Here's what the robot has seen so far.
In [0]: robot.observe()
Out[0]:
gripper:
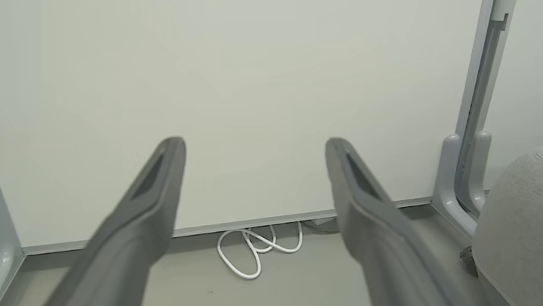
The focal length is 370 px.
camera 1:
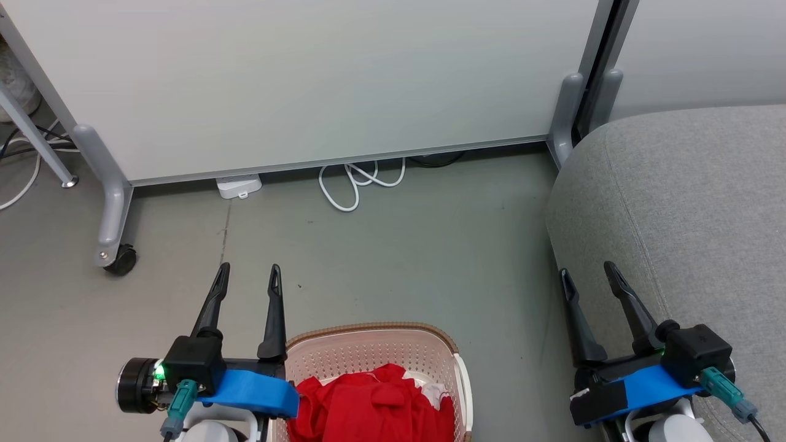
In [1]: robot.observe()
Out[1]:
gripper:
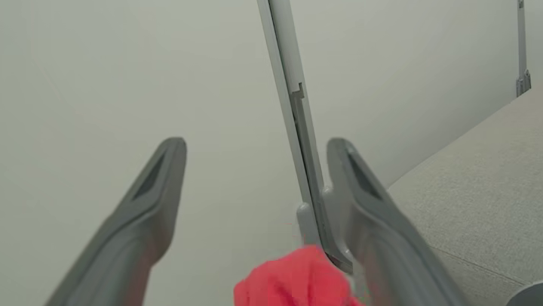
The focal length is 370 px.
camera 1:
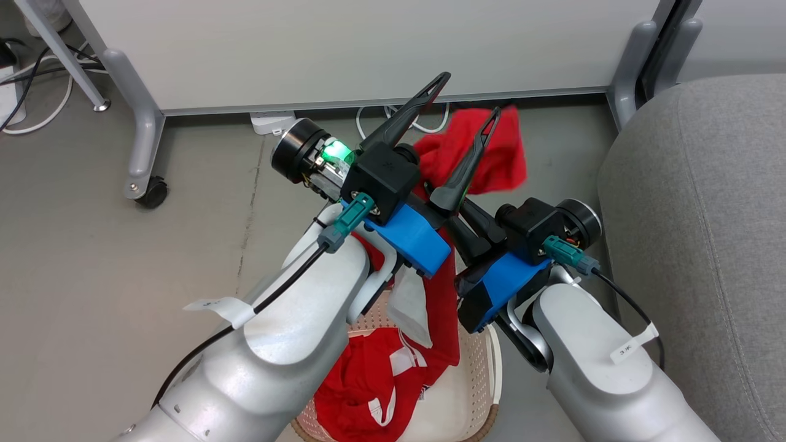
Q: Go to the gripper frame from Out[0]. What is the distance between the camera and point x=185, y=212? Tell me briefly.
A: Close to 0.793 m.
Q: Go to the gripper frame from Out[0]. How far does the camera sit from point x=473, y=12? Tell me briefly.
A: Approximately 0.711 m.
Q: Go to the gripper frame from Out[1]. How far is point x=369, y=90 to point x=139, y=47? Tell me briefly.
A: About 0.571 m.
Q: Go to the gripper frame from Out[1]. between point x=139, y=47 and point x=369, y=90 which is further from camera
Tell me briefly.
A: point x=369, y=90
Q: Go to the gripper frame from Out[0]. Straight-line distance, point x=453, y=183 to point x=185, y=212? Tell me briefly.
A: Somewhere around 0.632 m.
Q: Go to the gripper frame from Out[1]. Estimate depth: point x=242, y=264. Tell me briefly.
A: Somewhere near 0.774 m.
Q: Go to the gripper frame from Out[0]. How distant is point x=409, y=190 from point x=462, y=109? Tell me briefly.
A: That's roughly 0.219 m.
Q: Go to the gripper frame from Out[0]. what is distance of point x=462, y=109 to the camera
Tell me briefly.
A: About 0.814 m from the camera.
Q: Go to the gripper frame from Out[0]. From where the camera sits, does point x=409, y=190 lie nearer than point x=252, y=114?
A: no
